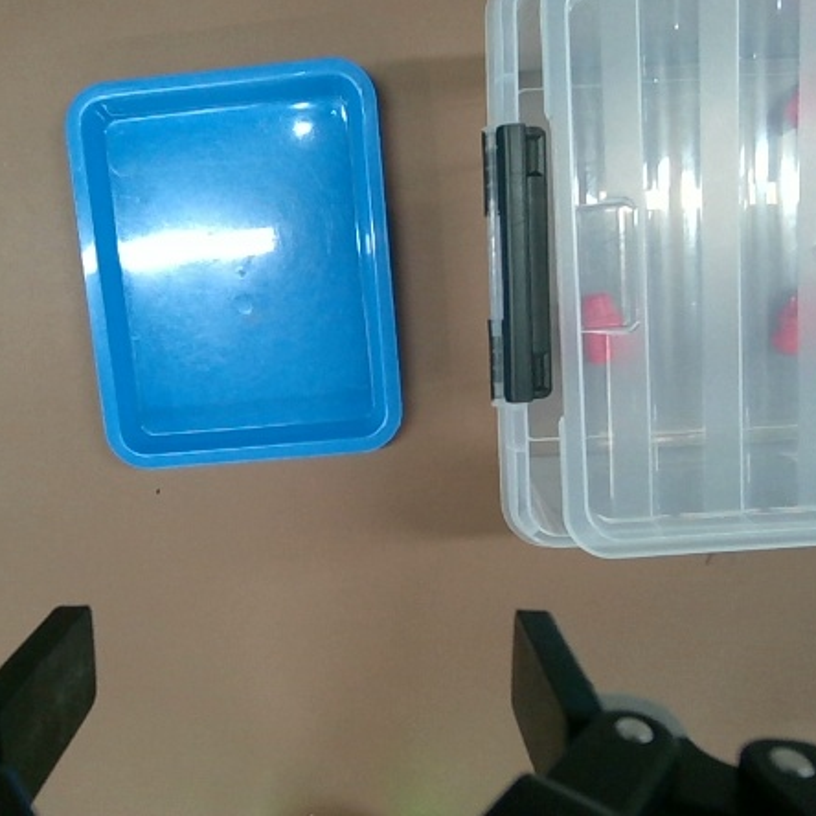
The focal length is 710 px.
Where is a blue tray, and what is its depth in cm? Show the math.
Location: (228, 186)
Opposite edges: (216, 73), (258, 458)
Size in the image = √((258 - 216)² + (458 - 73)²) = 387 px
Real size ≈ 32.8 cm
Distance from the camera = focal length · real size / size in the image = 710 · 32.8 / 387 = 60.2 cm
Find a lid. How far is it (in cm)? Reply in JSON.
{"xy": [728, 85], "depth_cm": 46.8}
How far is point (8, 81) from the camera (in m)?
0.619
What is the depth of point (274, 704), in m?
0.692
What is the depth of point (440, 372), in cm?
64.4
